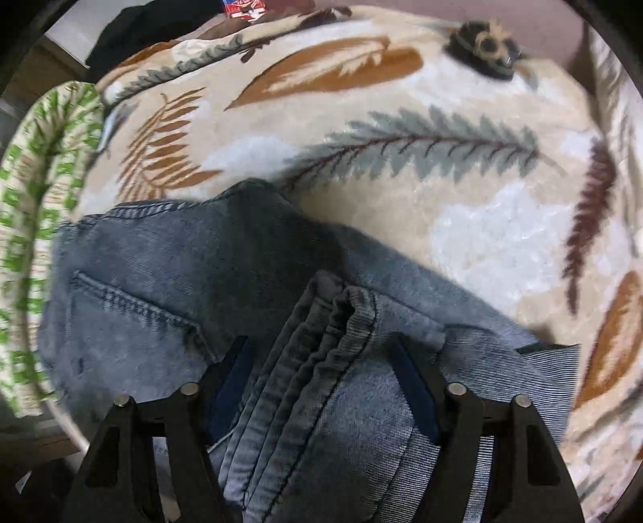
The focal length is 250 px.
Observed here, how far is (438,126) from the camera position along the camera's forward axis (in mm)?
140

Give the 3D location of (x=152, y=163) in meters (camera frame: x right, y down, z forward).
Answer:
(-0.162, -0.108, 0.178)

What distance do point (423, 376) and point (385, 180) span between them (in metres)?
0.115

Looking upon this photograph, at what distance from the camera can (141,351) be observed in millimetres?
114

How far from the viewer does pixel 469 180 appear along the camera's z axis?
133mm

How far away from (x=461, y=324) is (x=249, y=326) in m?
0.111

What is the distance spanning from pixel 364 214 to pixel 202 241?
9.3 cm

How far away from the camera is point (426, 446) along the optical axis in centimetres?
9.2

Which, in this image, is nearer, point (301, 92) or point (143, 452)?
point (143, 452)

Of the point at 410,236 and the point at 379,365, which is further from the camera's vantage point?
the point at 410,236

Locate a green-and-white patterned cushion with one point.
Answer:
[36,225]

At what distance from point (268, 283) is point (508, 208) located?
16.1 centimetres

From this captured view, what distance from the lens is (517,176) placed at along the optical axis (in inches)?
4.97

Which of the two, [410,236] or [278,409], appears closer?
[278,409]

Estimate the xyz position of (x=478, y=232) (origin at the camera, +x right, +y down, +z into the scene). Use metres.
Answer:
(0.099, -0.027, 0.129)

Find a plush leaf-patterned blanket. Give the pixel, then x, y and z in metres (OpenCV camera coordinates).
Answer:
[402, 209], at (0.049, -0.040, 0.139)

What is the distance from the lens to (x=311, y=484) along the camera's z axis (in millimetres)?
94

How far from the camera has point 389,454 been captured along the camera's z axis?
0.310 ft

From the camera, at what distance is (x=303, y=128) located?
156 mm
